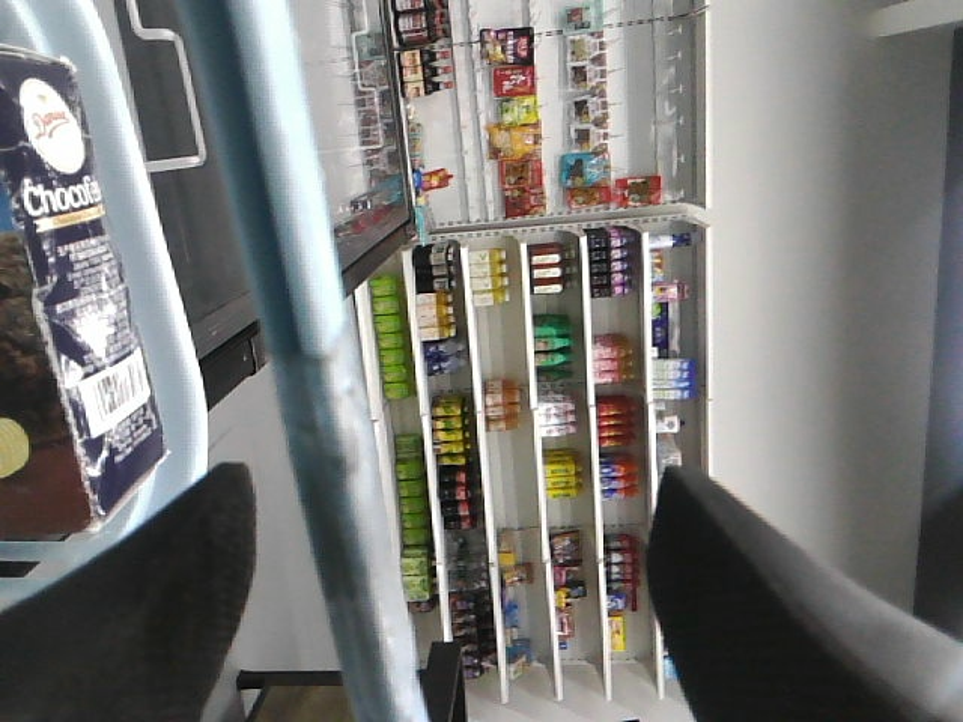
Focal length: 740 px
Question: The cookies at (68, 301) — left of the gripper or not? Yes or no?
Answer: Yes

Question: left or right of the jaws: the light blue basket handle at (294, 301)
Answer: Left

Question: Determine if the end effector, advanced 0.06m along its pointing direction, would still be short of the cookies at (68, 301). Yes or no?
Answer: Yes

